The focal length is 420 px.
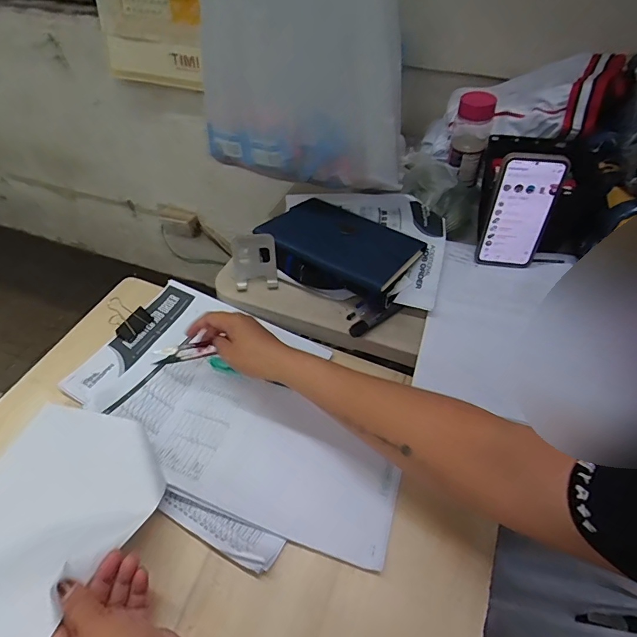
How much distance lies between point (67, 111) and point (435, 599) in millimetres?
1546

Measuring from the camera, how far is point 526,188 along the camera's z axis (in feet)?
1.868

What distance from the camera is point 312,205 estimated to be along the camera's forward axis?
0.694 m

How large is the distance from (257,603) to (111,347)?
36.5 cm

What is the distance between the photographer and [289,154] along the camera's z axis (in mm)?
609

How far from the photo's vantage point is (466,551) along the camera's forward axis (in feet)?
1.432

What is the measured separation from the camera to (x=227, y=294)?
62.0cm

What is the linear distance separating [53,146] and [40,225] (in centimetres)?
54.9

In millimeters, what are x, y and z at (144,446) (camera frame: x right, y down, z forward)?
(-188, 139, 458)

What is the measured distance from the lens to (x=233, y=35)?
52.8cm

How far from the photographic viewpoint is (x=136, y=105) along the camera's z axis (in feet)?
3.898

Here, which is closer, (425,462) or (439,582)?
(425,462)

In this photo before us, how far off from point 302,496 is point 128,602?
18.4 centimetres

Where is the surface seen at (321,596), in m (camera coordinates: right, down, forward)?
(0.003, 0.269, 0.410)

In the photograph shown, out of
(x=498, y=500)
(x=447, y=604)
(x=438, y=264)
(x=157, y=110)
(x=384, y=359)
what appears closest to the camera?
(x=498, y=500)

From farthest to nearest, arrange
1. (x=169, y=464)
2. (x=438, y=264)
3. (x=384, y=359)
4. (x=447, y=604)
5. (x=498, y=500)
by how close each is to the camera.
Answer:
(x=438, y=264), (x=384, y=359), (x=169, y=464), (x=447, y=604), (x=498, y=500)

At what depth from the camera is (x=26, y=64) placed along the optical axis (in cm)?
122.3

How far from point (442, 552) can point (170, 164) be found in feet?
4.179

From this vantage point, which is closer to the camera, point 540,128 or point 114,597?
point 114,597

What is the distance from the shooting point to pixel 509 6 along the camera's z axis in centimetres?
67.1

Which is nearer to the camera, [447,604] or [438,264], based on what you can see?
[447,604]

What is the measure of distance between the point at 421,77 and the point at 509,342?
587 millimetres

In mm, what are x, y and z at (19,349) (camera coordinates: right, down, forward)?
(-1055, 109, 1495)
